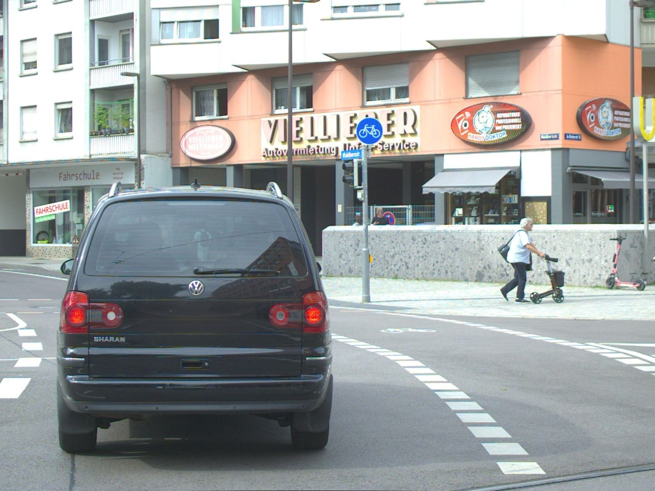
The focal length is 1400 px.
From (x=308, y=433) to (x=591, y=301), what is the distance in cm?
2089

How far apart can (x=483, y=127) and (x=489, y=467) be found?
35.8 metres

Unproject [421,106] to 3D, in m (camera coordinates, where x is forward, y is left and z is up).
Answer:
(46.05, -3.08, 4.53)

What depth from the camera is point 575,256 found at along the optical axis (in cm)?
3361

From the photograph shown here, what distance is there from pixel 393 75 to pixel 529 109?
19.7 ft

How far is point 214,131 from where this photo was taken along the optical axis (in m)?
53.0

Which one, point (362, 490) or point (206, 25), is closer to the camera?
point (362, 490)

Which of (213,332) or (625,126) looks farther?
(625,126)

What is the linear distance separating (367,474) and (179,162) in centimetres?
4655

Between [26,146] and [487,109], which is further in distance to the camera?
[26,146]

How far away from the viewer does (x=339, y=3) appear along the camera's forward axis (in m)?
46.0

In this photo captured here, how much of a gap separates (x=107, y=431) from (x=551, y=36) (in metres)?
35.6

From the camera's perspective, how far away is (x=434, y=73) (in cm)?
4567

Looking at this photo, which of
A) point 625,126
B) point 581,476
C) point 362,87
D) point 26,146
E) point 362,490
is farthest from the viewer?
point 26,146

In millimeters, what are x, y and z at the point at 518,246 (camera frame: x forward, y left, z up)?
(29076, -3951, -16)

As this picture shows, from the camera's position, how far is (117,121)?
5552 cm

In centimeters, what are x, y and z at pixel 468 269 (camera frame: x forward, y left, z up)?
(3586, -360, -61)

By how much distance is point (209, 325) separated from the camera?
8080 mm

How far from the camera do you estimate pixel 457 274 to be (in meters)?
36.1

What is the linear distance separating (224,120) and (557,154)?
596 inches

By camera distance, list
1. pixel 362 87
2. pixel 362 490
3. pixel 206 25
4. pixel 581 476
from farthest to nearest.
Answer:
pixel 206 25 → pixel 362 87 → pixel 581 476 → pixel 362 490

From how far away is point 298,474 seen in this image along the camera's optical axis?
845 cm

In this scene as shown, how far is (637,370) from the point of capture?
14341mm
